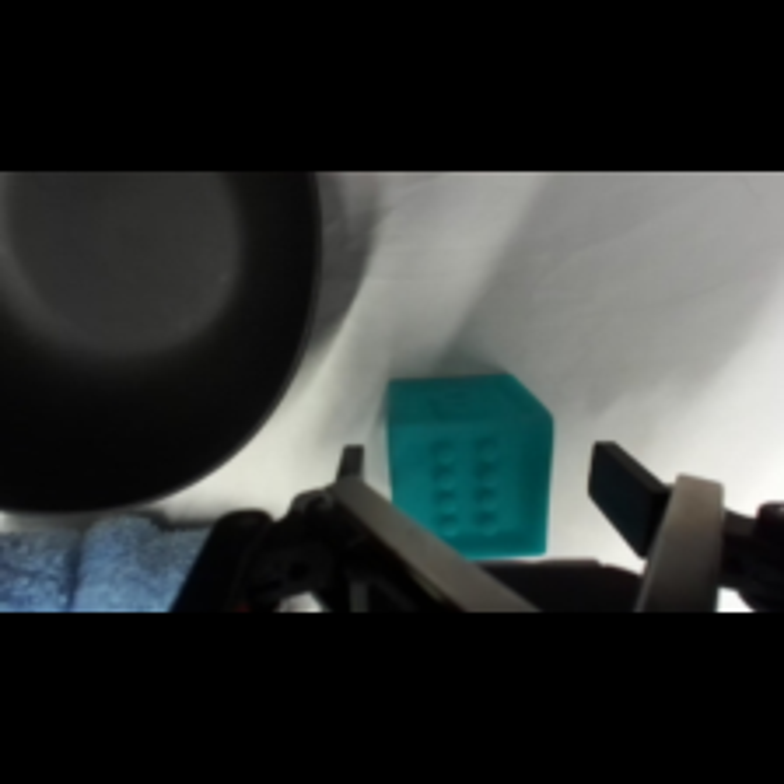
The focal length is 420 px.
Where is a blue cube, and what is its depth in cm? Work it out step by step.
Location: (470, 463)
Opposite edges: (390, 467), (551, 467)
Size in the image = 551 - 390 = 161 px
True size ≈ 5.2 cm
Distance from the camera = focal length × true size / size in the image = 420 × 5.2 / 161 = 13.6 cm
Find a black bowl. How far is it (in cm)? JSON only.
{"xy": [148, 323], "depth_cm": 17.3}
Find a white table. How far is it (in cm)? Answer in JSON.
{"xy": [666, 299], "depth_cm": 17.4}
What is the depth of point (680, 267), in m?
0.17
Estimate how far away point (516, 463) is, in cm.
13.8
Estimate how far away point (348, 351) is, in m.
0.18
